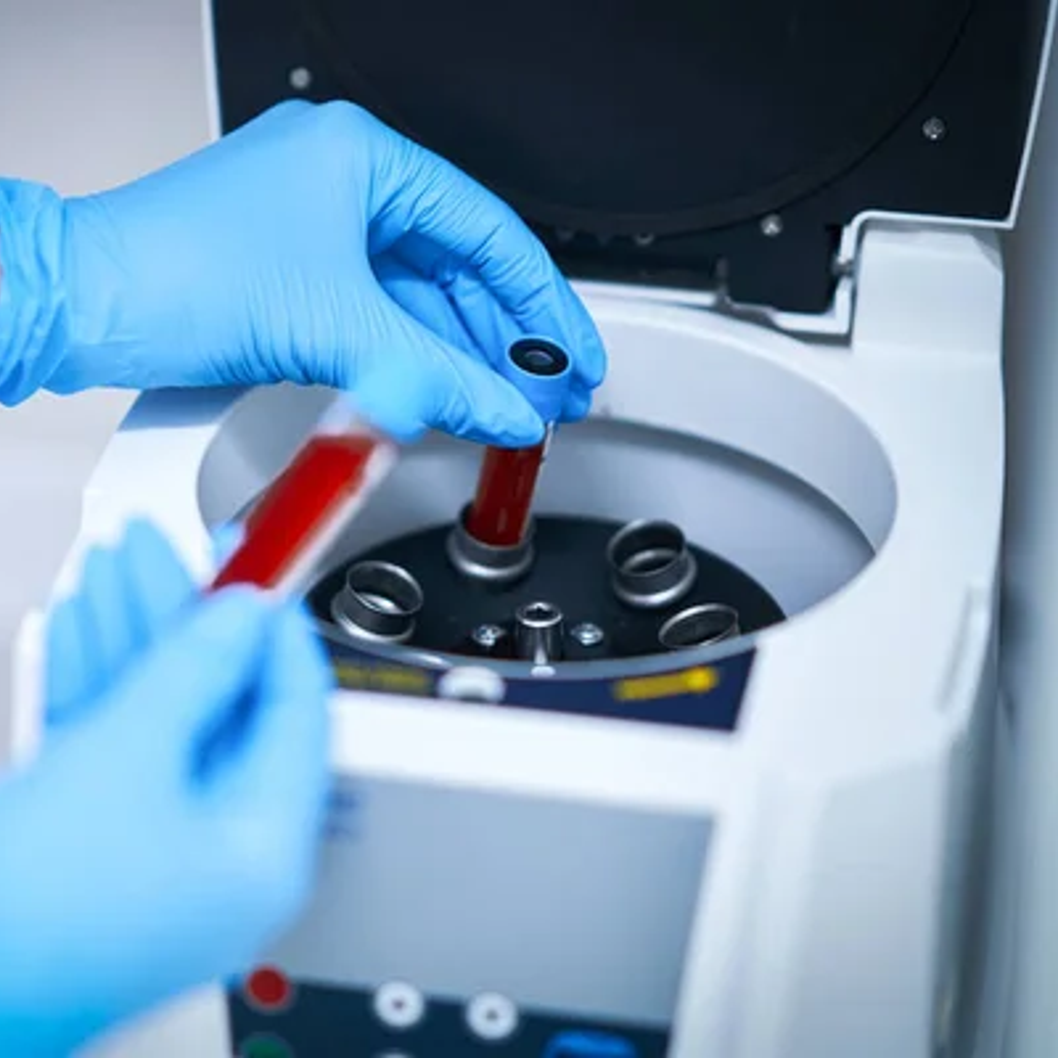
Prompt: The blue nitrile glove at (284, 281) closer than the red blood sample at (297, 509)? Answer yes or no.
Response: no

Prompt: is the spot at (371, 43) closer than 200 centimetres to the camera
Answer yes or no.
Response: yes

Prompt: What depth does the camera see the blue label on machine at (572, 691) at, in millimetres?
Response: 603 millimetres

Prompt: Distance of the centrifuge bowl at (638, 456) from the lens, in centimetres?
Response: 76.7 centimetres

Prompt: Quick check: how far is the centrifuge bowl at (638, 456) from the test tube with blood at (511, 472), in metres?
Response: 0.055 metres

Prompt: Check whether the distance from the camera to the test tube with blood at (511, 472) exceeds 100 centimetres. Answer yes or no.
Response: no

